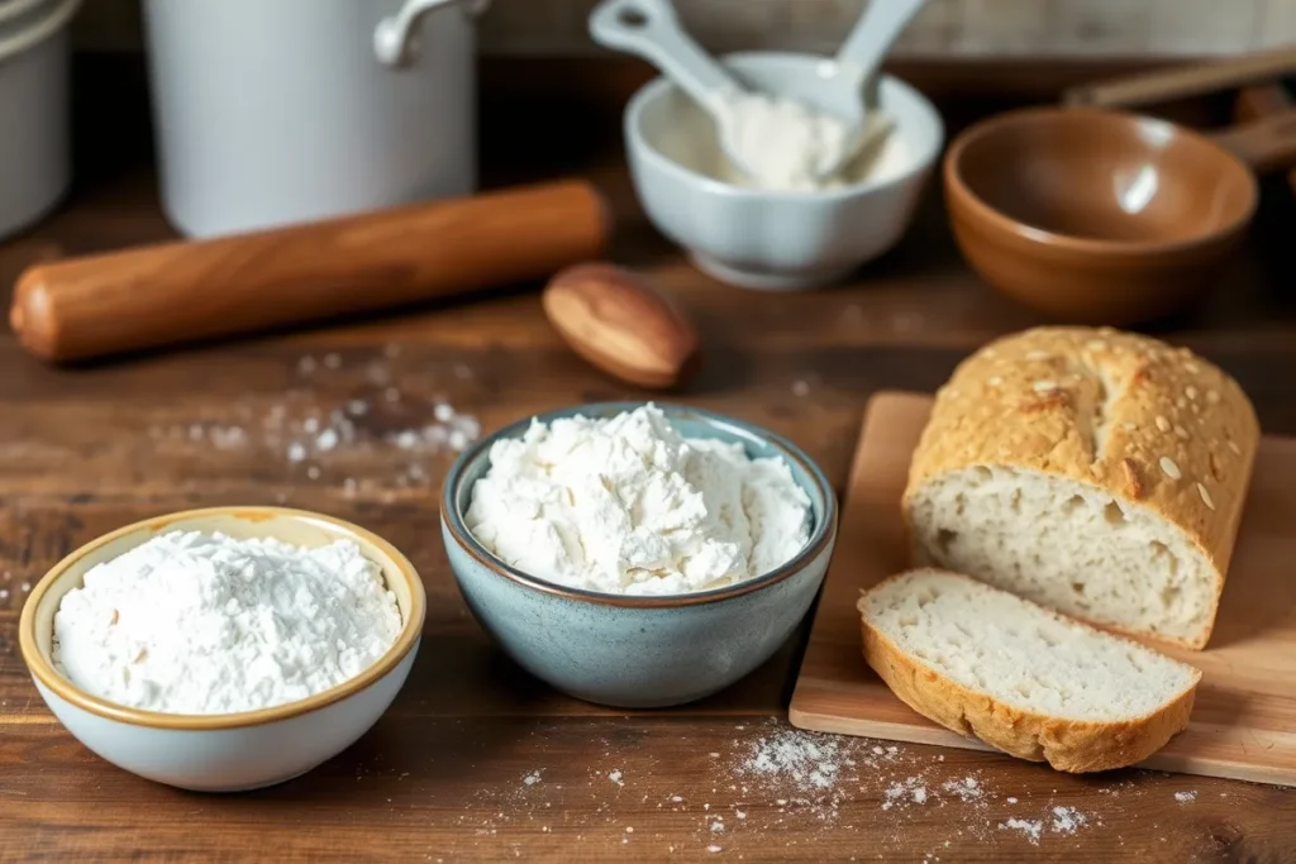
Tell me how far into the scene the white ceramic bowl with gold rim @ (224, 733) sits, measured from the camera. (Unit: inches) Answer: 29.6 inches
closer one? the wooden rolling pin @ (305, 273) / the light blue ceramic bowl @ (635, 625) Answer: The light blue ceramic bowl
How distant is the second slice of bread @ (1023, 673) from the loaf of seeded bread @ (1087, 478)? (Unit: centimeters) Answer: 7.5 centimeters
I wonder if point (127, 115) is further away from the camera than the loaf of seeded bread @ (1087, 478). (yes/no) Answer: Yes
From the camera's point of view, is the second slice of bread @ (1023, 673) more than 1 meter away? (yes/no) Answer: No
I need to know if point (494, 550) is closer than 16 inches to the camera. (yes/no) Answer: No
